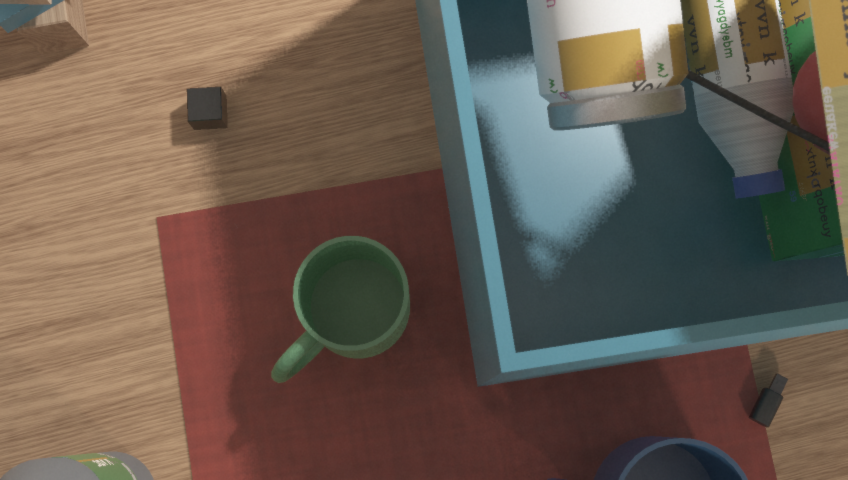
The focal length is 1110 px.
Where along the depth axis is the mug at (346, 303), counting from the camera? Use centimetres. A rough figure will do. Answer in JSON.
Answer: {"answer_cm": 75}
So which is further, the cube at (207, 108) or the spot at (685, 73)? Answer in JSON.
Answer: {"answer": "cube at (207, 108)"}
what depth is the plug at (768, 402) at
Use centimetres. A rough figure will do. Answer in JSON.
Answer: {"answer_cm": 73}
